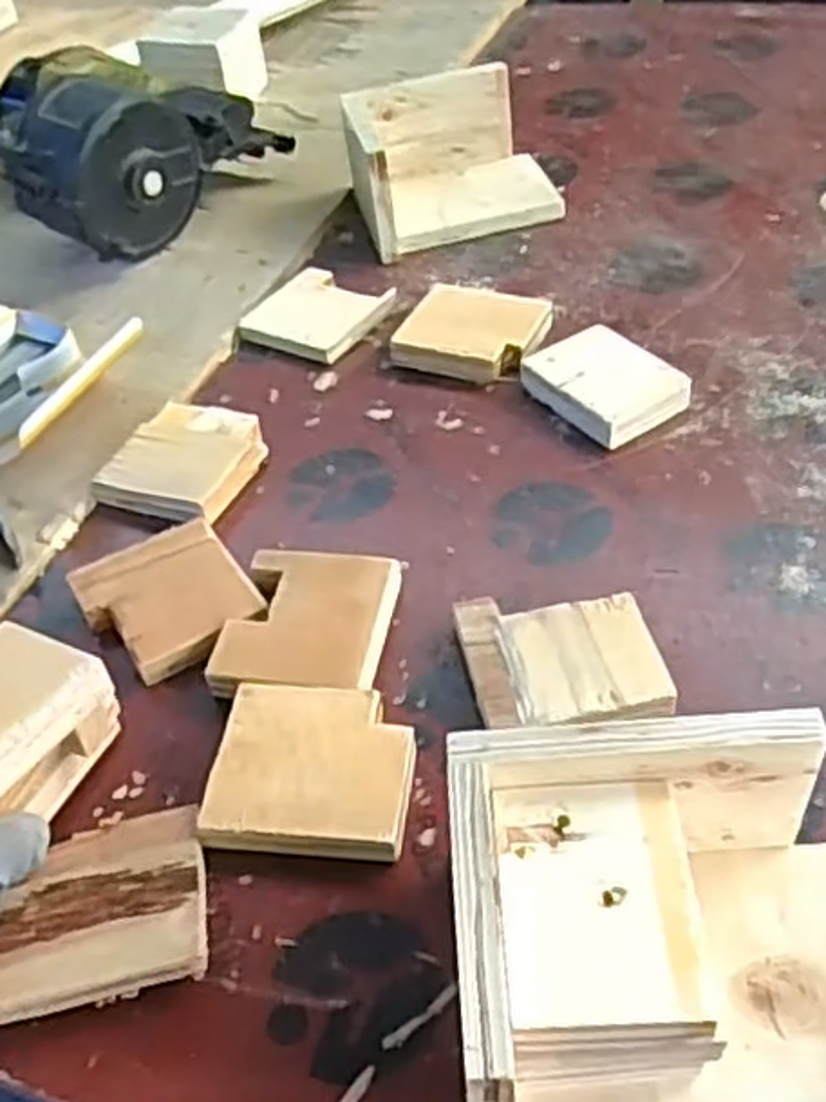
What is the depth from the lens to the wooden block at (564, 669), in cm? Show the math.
Edge pixels: (465, 664), (660, 650)
Real size across the view ≈ 9.9 cm
Apparent size = √((660 − 465)² + (664 − 650)²) = 196 px
Focal length ≈ 1070 px
Distance = focal length × real size / apparent size = 1070 × 9.9 / 196 = 54.0 cm
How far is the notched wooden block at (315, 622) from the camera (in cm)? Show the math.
Edge pixels: (219, 631), (389, 630)
Real size across the view ≈ 9.2 cm
Apparent size = √((389 − 219)² + (631 − 630)²) = 170 px
Distance = focal length × real size / apparent size = 1070 × 9.2 / 170 = 57.9 cm
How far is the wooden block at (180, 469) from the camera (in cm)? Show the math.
Edge pixels: (98, 472), (259, 470)
Real size across the view ≈ 10.4 cm
Apparent size = √((259 − 98)² + (472 − 470)²) = 161 px
Distance = focal length × real size / apparent size = 1070 × 10.4 / 161 = 69.1 cm
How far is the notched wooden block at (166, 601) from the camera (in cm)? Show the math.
Edge pixels: (91, 628), (219, 538)
Real size across the view ≈ 8.8 cm
Apparent size = √((219 − 91)² + (628 − 538)²) = 156 px
Distance = focal length × real size / apparent size = 1070 × 8.8 / 156 = 60.4 cm
